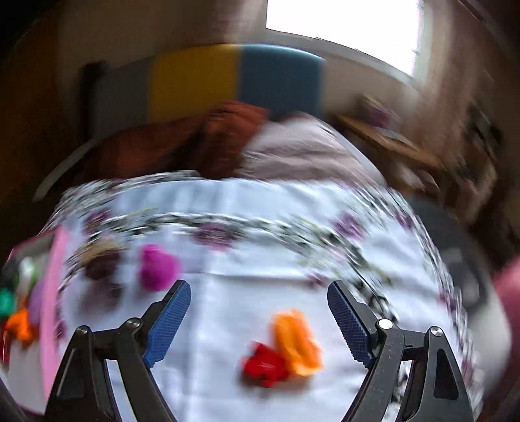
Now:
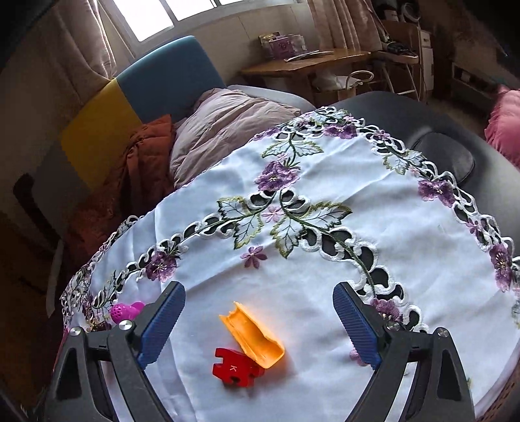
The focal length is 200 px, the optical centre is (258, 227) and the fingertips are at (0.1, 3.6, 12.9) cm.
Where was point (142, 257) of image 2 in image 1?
[194, 216]
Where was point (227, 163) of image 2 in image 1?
[313, 191]
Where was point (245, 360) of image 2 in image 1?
[279, 362]
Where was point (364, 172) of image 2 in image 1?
[411, 265]
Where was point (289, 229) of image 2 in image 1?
[349, 275]
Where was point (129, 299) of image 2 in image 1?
[163, 246]
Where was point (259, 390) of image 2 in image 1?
[275, 394]
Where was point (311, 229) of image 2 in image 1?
[365, 285]
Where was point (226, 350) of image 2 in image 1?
[263, 346]
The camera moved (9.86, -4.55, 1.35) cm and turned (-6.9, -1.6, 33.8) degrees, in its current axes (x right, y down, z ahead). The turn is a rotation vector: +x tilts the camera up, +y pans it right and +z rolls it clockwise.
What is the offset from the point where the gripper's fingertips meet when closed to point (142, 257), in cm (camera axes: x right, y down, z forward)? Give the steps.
Match in image 1: (194, 216)
Lens distortion: too large to triangulate
Depth by eye ~ 28.6 cm
Right of the camera ~ -19.2 cm
Down from the camera ~ 5.0 cm
Offset = (right, down, depth) - fingertips = (-19.2, 5.0, 28.6) - (0.1, 3.6, 12.9) = (-19.3, 1.4, 15.7) cm
Would closing now pinch that exact spot? no
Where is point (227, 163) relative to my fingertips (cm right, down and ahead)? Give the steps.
Match in image 1: (313, 191)
Lens distortion: small
With the camera's turn undone = (313, 191) rotated by (6.9, 1.6, -33.8) degrees = (283, 139)
Disparity in x = 283 - 227 = 56 px
Pixels from centre = 283 - 258 = 25 px
Depth = (focal length * move right - pixels from centre * move ahead) / disparity = (200 * 9.86 - 25 * 1.35) / 56 = (1972 - 33.75) / 56 = 1938.25 / 56 = 34.6 cm
Right of the camera ~ -5.6 cm
Down from the camera ~ -11.6 cm
Offset = (right, down, depth) - fingertips = (-5.6, -11.6, 34.6) - (0.1, 3.6, 12.9) = (-5.7, -15.2, 21.7) cm
Would closing now pinch that exact spot? no
